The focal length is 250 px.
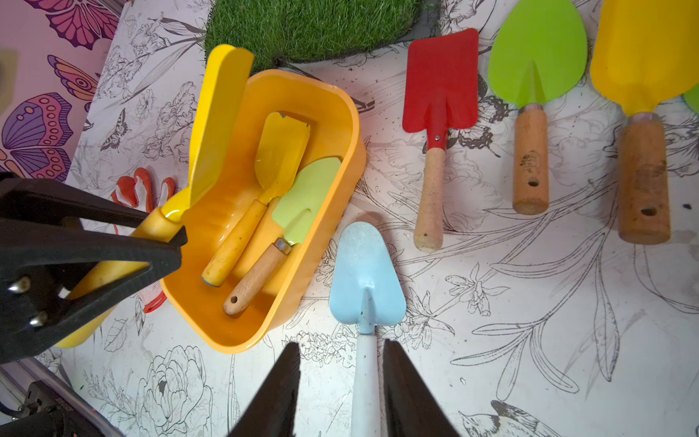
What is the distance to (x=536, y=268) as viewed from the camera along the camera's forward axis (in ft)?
0.67

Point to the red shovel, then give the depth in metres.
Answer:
(439,81), 0.245 metres

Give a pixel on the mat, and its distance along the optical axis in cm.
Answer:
(311, 23), 30.0 cm

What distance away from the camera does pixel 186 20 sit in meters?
0.45

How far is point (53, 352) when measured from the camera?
40.5 cm

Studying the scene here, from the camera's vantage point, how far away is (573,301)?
0.628 ft

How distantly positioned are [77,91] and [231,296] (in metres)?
0.68

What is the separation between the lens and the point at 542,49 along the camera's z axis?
0.723 feet

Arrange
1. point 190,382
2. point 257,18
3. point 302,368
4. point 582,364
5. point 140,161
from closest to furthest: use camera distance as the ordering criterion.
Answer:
1. point 582,364
2. point 302,368
3. point 190,382
4. point 257,18
5. point 140,161

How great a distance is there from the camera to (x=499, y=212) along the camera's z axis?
21.8 cm

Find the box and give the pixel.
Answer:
[340, 112]

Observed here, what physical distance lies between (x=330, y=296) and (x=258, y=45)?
1.047 ft

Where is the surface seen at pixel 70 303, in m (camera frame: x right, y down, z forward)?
(-0.145, 0.041, 0.124)

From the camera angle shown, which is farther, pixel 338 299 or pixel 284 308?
pixel 338 299

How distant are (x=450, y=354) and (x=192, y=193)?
0.736ft

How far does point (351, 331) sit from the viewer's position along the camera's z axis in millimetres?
243

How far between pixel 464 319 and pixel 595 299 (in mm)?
89

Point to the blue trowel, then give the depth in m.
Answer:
(368, 277), 0.239 m

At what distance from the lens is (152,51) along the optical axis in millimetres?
469

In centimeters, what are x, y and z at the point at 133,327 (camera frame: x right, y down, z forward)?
(-31.1, 14.6, 34.9)

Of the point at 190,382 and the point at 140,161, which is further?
the point at 140,161
